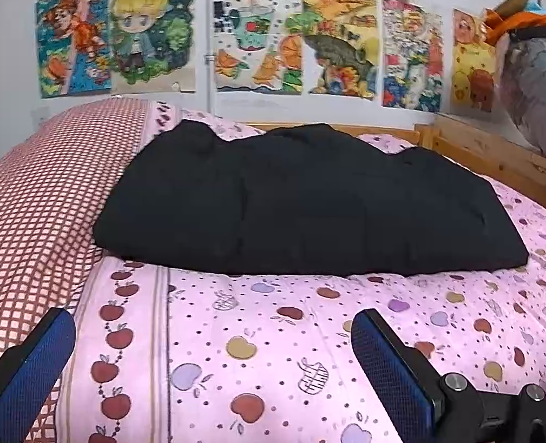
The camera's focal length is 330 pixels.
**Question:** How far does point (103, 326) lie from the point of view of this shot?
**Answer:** Around 20.1 cm.

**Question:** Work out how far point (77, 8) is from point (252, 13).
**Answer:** Around 51.7 cm.

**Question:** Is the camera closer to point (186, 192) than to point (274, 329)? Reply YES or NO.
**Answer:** NO.

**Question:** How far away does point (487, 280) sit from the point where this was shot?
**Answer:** Around 31.2 cm.

